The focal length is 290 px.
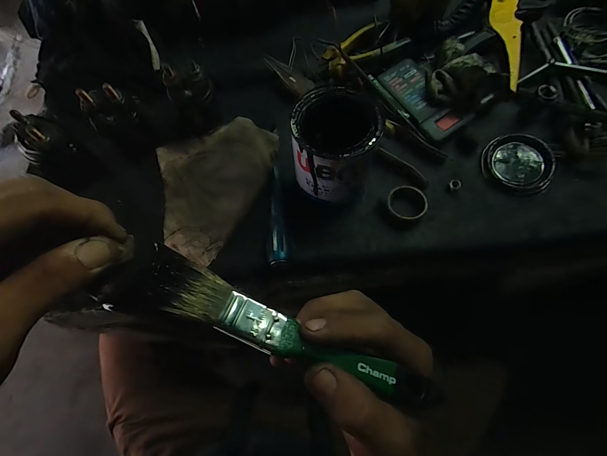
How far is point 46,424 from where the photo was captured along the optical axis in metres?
1.014

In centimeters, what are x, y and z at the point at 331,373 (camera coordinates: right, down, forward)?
(1.5, 8.0, 16.1)

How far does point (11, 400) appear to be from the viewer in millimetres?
1056

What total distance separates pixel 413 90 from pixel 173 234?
1.124 feet

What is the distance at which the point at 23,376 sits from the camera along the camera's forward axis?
107.9 centimetres

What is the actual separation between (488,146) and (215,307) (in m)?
0.367

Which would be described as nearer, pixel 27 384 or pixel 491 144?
pixel 491 144

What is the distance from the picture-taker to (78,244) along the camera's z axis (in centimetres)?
15.2

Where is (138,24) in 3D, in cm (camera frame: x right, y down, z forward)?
(-21.3, -26.2, 37.5)

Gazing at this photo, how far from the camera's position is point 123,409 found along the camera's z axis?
1.565 feet

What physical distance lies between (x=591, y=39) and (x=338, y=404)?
58.3 cm

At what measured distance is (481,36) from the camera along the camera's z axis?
37.3 cm

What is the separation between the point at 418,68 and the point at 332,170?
0.232 meters

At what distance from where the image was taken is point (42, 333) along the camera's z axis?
110.9 centimetres

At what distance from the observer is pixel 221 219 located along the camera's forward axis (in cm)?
33.1

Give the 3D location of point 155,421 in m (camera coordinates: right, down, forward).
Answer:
(-0.236, 0.308, 0.468)

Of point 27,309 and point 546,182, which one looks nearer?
point 27,309

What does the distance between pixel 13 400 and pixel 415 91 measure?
1585mm

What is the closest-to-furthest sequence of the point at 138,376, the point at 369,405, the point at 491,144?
the point at 369,405
the point at 491,144
the point at 138,376

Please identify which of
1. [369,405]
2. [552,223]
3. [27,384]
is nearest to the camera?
[369,405]

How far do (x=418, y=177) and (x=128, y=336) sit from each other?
54.8 centimetres

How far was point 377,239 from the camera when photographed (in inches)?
12.70
